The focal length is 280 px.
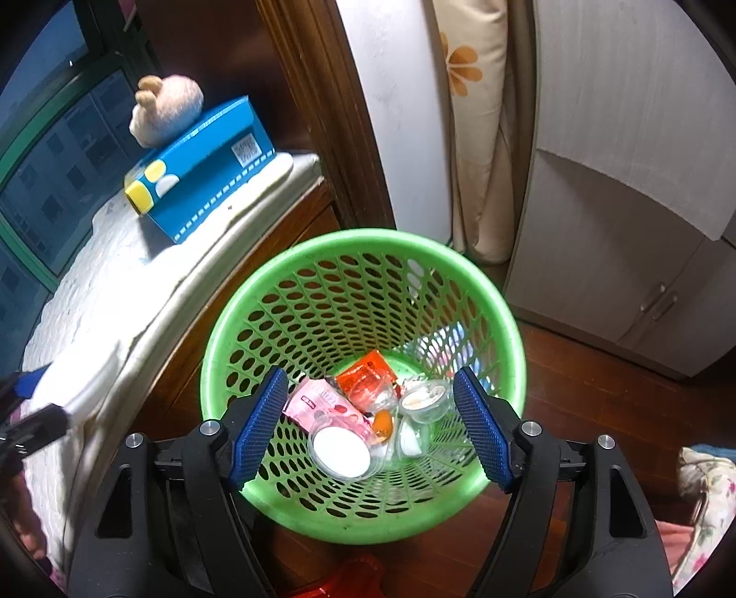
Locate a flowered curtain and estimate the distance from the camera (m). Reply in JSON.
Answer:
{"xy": [474, 115], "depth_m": 0.414}

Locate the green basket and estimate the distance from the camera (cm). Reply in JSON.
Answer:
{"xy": [322, 258], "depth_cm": 28.3}

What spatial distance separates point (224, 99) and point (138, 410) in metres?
0.38

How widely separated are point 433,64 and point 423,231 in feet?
1.25

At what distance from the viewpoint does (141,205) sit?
0.19 meters

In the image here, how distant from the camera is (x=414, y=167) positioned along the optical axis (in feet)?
1.64

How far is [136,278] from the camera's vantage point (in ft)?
0.81

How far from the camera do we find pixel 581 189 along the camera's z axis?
328 mm

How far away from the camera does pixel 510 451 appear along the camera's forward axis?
0.213 ft

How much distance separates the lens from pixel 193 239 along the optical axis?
0.24 m

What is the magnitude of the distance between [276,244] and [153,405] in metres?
0.22

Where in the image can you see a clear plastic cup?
[423,400]

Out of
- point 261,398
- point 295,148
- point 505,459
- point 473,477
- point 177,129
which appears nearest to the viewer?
point 505,459

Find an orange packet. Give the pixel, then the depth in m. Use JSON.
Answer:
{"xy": [361, 371], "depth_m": 0.419}

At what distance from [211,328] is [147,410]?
0.12 m

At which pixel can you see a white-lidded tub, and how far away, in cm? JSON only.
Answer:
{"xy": [341, 453], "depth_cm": 29.4}

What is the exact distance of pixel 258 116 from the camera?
0.867 feet

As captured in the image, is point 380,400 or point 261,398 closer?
point 261,398

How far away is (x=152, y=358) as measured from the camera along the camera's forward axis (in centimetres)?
20.1

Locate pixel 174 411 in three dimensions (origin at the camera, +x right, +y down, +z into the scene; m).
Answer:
(-0.213, 0.124, 0.235)

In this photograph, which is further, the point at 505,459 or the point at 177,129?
the point at 177,129

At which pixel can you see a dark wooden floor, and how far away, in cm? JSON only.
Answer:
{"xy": [575, 368], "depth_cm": 59.3}

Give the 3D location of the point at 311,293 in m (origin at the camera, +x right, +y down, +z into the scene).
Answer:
(-0.066, -0.004, 0.310)
